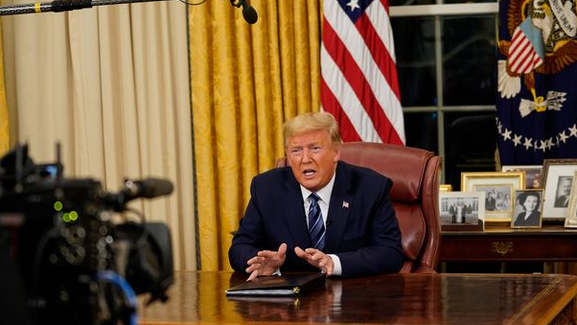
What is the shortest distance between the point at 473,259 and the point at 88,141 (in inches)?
87.9

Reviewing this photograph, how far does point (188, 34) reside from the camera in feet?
18.0

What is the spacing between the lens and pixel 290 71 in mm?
5360

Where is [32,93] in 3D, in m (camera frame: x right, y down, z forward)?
(-1.45, -0.39, 5.75)

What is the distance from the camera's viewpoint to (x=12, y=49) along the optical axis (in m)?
5.79

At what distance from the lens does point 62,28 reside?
566 cm

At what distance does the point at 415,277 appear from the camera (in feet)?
11.4

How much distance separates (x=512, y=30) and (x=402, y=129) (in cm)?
75

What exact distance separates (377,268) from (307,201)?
0.42 m

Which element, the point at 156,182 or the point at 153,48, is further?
the point at 153,48

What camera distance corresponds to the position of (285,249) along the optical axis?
340 centimetres

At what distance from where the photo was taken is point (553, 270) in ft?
17.1

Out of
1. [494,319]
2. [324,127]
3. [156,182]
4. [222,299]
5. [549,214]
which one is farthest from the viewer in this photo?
[549,214]

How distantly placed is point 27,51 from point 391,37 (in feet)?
6.75

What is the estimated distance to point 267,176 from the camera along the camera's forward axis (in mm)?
3919

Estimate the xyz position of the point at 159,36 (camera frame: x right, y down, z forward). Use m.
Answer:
(-0.71, -0.69, 5.56)

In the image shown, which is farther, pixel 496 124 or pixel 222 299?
pixel 496 124

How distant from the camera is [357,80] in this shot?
525 cm

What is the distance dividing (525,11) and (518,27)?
0.09 metres

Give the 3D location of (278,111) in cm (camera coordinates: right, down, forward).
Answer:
(-5, -27, 536)

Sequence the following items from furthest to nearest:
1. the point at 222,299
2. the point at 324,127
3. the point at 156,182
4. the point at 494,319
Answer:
the point at 324,127
the point at 222,299
the point at 494,319
the point at 156,182

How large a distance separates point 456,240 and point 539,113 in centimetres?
86

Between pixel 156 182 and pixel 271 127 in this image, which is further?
pixel 271 127
